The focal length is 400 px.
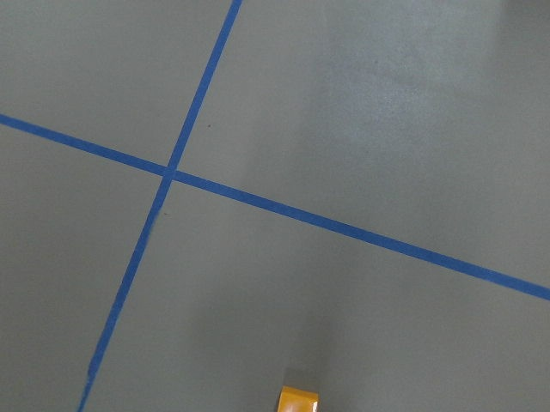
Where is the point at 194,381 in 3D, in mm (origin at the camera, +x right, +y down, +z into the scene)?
(-73, 158, 355)

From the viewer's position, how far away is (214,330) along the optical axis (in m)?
0.361

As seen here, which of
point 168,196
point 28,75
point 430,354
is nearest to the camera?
point 430,354

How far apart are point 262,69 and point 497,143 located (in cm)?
23.4

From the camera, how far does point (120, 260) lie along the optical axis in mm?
380

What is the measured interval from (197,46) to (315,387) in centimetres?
34.9

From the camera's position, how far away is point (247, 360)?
354 millimetres

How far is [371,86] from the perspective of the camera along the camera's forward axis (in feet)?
1.269

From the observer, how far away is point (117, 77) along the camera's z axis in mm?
414

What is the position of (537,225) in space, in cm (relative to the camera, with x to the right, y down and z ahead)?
(23.1, 1.8, 35.1)

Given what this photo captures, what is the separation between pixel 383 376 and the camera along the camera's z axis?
341mm

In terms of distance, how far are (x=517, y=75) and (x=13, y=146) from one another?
50.7cm

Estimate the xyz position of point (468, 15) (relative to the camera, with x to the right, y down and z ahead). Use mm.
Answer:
(190, -187, 390)

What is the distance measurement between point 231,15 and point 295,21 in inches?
2.65

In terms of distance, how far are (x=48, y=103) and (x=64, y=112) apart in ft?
0.071

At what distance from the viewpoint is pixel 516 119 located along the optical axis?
1.208ft

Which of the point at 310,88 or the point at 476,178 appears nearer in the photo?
the point at 476,178

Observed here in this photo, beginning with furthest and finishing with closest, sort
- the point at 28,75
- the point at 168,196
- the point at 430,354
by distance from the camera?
1. the point at 28,75
2. the point at 168,196
3. the point at 430,354

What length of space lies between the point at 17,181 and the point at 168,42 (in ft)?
0.689

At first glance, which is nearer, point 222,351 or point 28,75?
point 222,351

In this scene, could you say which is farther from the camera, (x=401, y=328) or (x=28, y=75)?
(x=28, y=75)

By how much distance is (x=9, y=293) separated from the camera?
385mm

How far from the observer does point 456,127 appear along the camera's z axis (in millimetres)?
372
